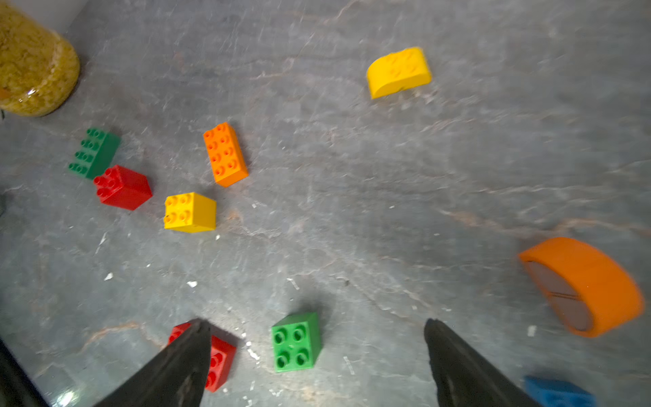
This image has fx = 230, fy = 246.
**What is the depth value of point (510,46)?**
That's 0.241 m.

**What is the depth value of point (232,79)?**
That's 0.305 m.

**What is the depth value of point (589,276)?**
That's 0.158 m.

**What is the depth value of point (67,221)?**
That's 0.307 m.

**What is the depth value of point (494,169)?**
That's 0.218 m.

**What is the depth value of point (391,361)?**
That's 0.200 m.

